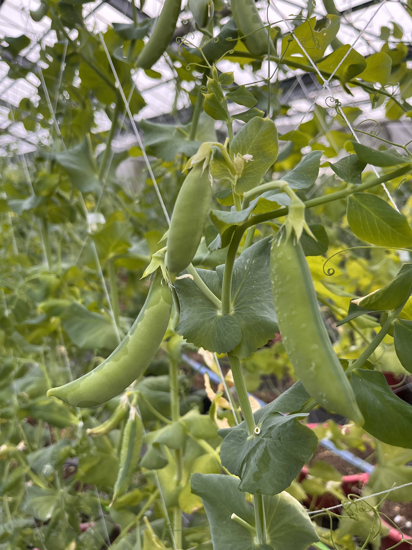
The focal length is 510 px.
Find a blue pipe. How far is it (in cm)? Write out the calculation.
Position in the image: (323, 441)
Opposite edges: (182, 357), (371, 471)
Span in pixels = √((371 - 182)² + (471 - 357)²) = 221 px
True span ≈ 18.4 cm
Distance = focal length · true span / span in pixels = 510 · 18.4 / 221 = 42.5 cm
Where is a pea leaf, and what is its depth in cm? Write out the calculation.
Position in the image: (244, 306)
Opposite edges: (196, 345), (269, 240)
Span in pixels = √((269 - 196)² + (345 - 240)²) = 128 px
True span ≈ 5.6 cm
Distance = focal length · true span / span in pixels = 510 · 5.6 / 128 = 22.3 cm
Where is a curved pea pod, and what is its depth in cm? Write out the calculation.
Position in the image: (308, 331)
Opposite edges: (275, 241), (357, 424)
Span in pixels = √((357 - 275)² + (424 - 241)²) = 201 px
True span ≈ 6.6 cm
Distance = focal length · true span / span in pixels = 510 · 6.6 / 201 = 16.7 cm
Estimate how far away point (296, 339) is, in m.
0.167
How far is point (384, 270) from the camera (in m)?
0.533
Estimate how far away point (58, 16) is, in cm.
39.4
